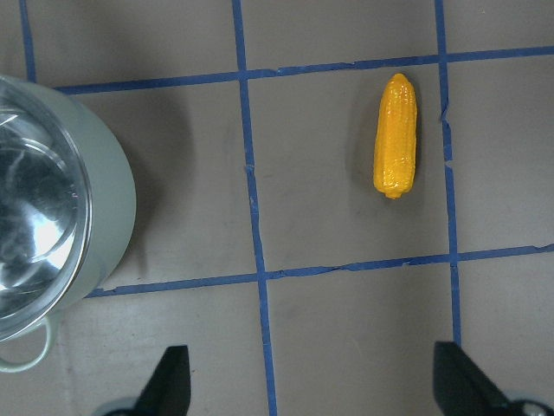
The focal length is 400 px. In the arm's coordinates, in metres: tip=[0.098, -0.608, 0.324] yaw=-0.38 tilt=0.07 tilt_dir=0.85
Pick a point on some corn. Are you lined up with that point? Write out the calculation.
Corn: at (395, 140)
Spot straight below the gripper: (283, 249)
Gap right in the picture ≈ 0.123 m
Gap up in the picture ≈ 0.123 m
Picture right, in the arm's axes = (cos(yaw), sin(yaw)) = (cos(-0.38), sin(-0.38)) = (0.929, -0.371)
Picture up, in the arm's axes = (-sin(yaw), cos(yaw)) = (0.371, 0.929)
Move = gap right × picture right + gap up × picture up = 0.123 × (0.929, -0.371) + 0.123 × (0.371, 0.929) = (0.160, 0.069) m
New position = tip + move = (0.098, -0.608) + (0.160, 0.069) = (0.258, -0.539) m
Length of the move = √(0.160² + 0.069²) = 0.174 m
Lined up (within 0.02 m)? 0.174 ≥ 0.02, so no
